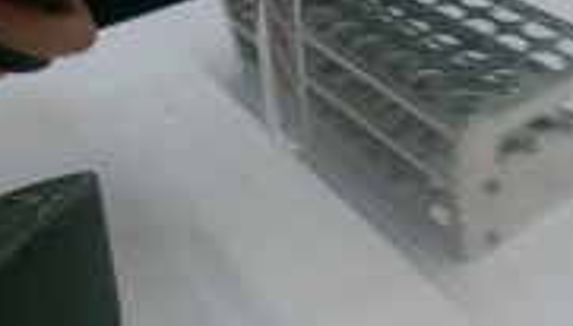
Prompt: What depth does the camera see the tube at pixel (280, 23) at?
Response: That's 21.5 cm.

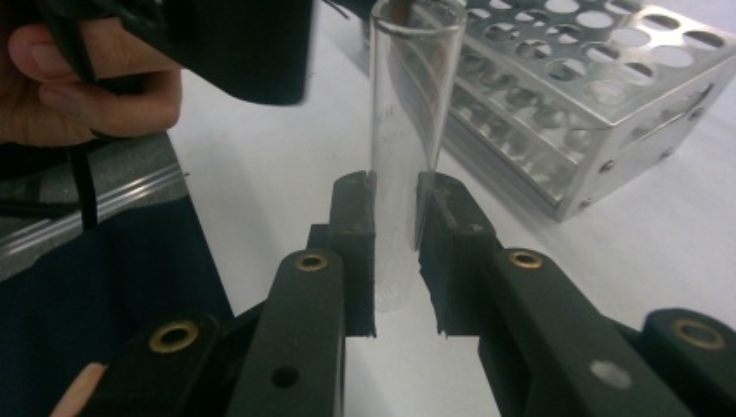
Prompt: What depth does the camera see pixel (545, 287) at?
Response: That's 6.4 cm.

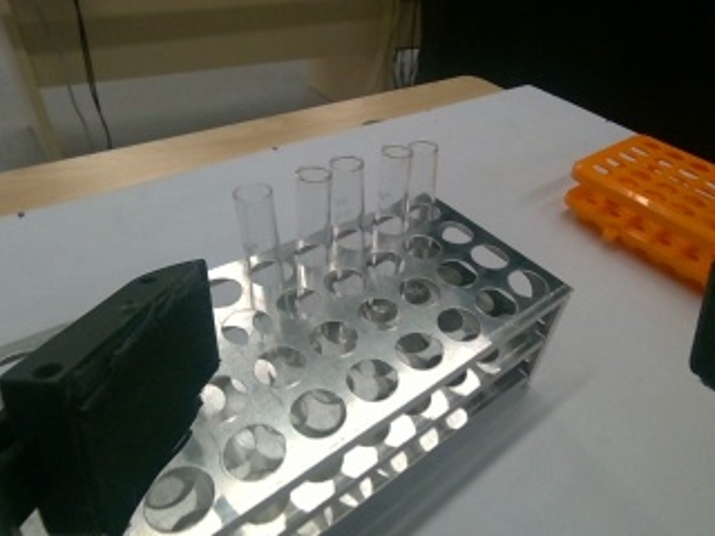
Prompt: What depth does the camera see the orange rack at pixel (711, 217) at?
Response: That's 32.6 cm.

